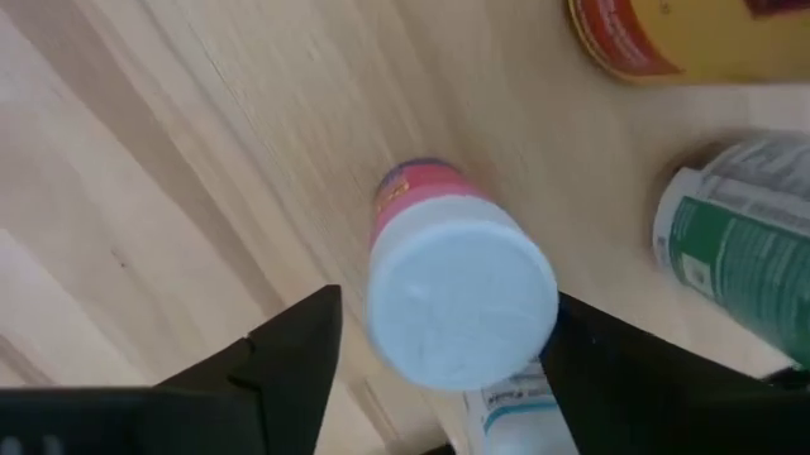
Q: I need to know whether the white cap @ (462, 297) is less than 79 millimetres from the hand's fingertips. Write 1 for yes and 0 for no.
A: 1
